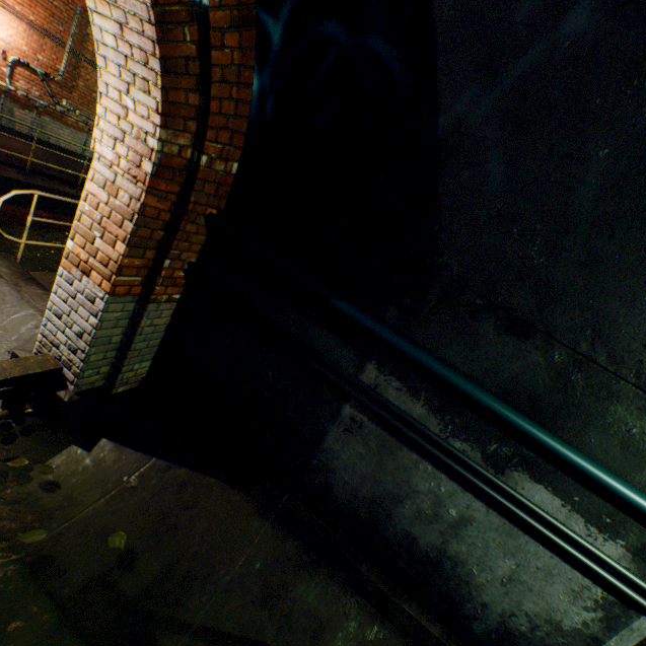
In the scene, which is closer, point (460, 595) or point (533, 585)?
point (533, 585)

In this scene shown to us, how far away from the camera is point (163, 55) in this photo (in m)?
2.08

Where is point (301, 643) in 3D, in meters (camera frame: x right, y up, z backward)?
(-0.17, -2.55, -2.58)

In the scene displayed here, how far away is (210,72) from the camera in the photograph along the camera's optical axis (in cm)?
225

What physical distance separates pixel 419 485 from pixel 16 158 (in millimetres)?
12531

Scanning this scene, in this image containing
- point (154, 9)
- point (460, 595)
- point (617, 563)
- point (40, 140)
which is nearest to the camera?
point (154, 9)

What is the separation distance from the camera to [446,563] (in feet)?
8.97

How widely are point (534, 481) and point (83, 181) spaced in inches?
533

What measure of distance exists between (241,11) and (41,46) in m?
11.1

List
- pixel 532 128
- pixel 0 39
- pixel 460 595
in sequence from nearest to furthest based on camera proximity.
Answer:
1. pixel 532 128
2. pixel 460 595
3. pixel 0 39

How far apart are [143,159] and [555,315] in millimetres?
3160

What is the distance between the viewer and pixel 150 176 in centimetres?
248

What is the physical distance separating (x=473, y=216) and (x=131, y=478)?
143 inches

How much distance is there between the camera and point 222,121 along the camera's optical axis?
2.53 meters

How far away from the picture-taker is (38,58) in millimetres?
8837

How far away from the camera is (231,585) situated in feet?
8.85

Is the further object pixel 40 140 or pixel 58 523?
pixel 40 140

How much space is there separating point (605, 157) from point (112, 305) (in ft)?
11.8

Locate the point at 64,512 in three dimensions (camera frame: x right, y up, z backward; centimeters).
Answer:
(-209, -153, -262)

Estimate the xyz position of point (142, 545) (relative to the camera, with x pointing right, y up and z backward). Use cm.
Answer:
(-149, -183, -268)

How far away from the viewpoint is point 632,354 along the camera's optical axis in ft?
6.64

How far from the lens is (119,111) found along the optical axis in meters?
2.46

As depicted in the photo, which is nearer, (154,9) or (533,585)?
(154,9)
